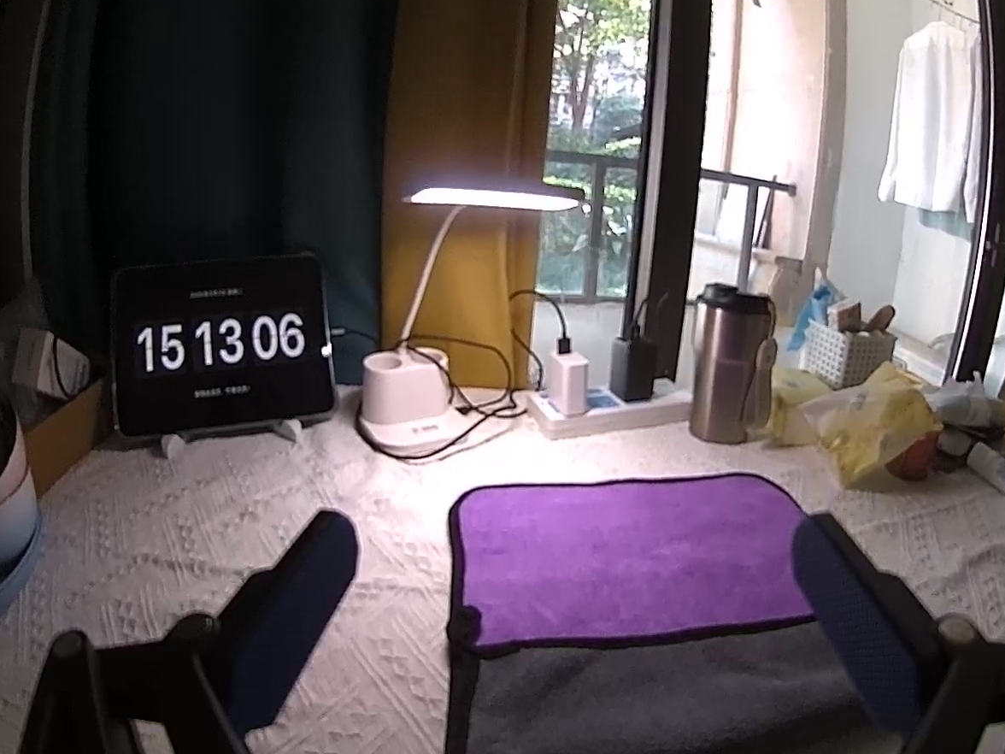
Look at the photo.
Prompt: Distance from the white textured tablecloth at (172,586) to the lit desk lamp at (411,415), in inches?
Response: Around 12.0 inches, point to point.

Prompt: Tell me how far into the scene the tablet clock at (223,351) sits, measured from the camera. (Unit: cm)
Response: The tablet clock at (223,351) sits about 45.5 centimeters away.

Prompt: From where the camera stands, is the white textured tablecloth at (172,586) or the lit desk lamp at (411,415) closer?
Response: the white textured tablecloth

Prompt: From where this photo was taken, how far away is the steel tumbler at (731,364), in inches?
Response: It's 20.7 inches away.

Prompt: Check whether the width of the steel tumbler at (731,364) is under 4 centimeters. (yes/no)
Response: no

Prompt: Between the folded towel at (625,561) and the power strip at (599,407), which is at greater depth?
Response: It would be the power strip.

